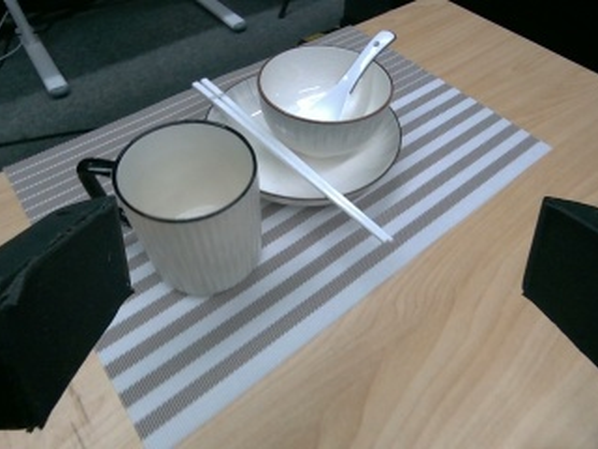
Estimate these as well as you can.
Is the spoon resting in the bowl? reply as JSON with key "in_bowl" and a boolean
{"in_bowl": true}
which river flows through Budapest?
The Danube
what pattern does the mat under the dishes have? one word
Striped
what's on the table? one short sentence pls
A mug, a bowl with a spoon in it, a plate and a pair of chopsticks are on a placemat.
Which lies at a shorter distance from the camera: the plate at (372, 154) or the striped placemat at (279, 302)? Answer in a sentence.
Of the plate at (372, 154) and the striped placemat at (279, 302), the one in front from the camera's view is the striped placemat.
